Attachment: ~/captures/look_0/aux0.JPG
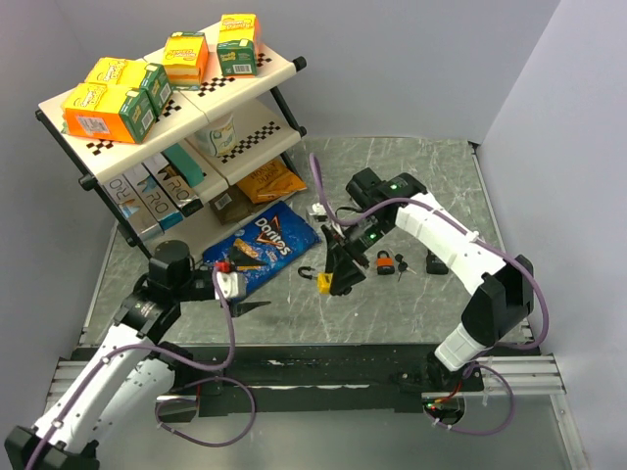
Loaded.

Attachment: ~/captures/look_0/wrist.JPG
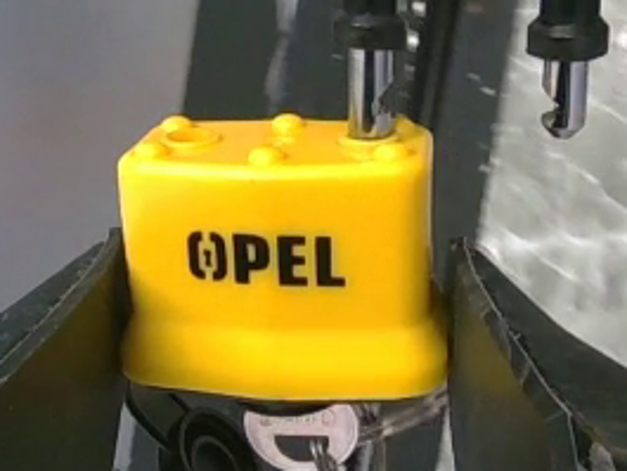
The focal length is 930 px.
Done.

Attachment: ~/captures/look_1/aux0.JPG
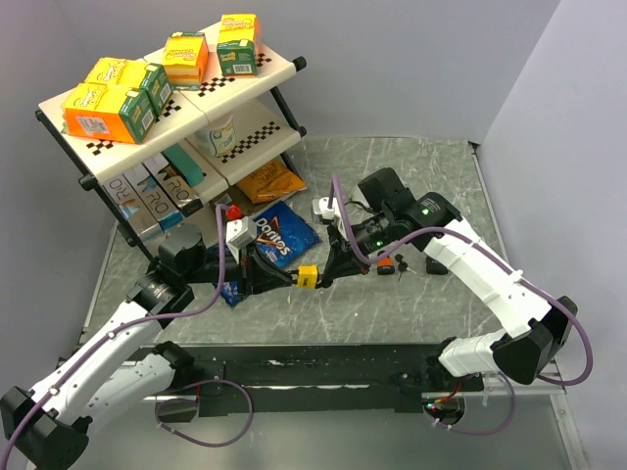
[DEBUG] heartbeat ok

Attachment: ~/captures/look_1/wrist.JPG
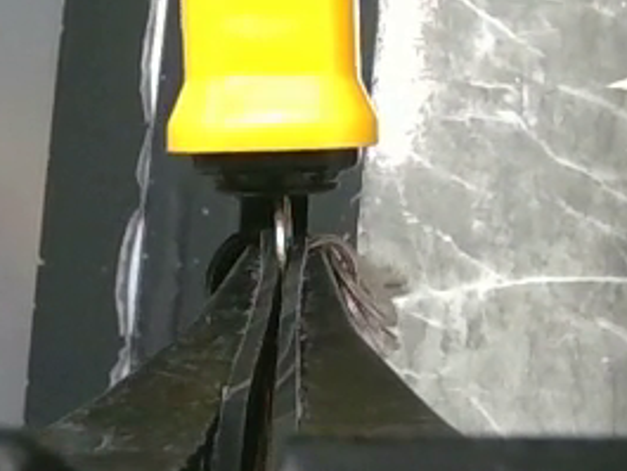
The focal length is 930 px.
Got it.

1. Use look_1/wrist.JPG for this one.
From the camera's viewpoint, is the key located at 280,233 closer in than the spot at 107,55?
yep
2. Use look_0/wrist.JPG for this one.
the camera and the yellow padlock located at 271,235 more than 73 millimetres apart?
yep
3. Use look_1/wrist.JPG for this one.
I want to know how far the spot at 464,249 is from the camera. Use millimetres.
396 millimetres
